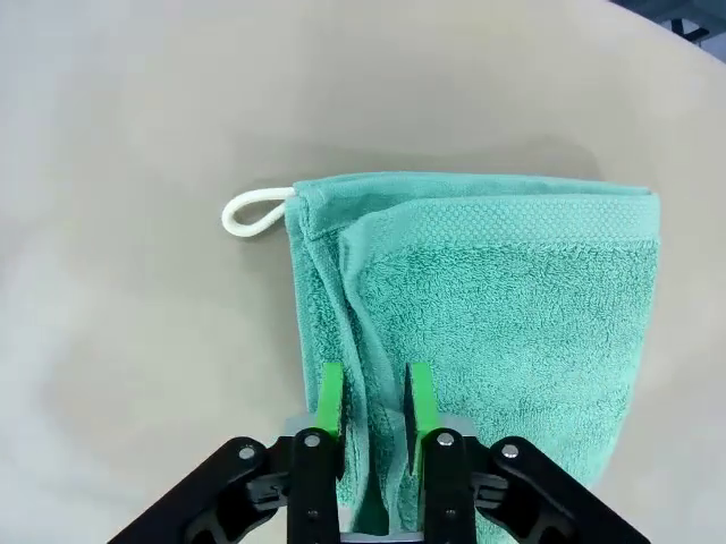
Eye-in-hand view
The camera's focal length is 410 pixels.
Pixel (495, 508) and pixel (49, 283): how much farther off is the second one?
(1) 2.0in
(2) 3.1in
(3) 0.8in
(4) 1.2in
Answer: 2
Pixel (104, 162) and pixel (93, 355): how much farther off is the second one?
(1) 1.8in
(2) 0.6in
(3) 0.4in
(4) 1.1in
Answer: 4
If I'm looking through this camera, how far away is pixel (365, 482)?
(1) 3.1in
(2) 6.1in
(3) 8.5in
(4) 4.3in
Answer: 2
camera to pixel (179, 260) distance pls
(1) 12.0in
(2) 6.9in
Answer: 2
the camera and pixel (625, 126) more than 13in apart?
(1) No
(2) Yes
Answer: 1
Straight-line distance, pixel (179, 260) to pixel (93, 355)?
(1) 1.8in
(2) 9.6in
(3) 5.5in
(4) 3.2in
Answer: 4
Estimate the true distance between pixel (49, 283) and pixel (104, 162).
(1) 3.0in
(2) 5.6in
Answer: 1
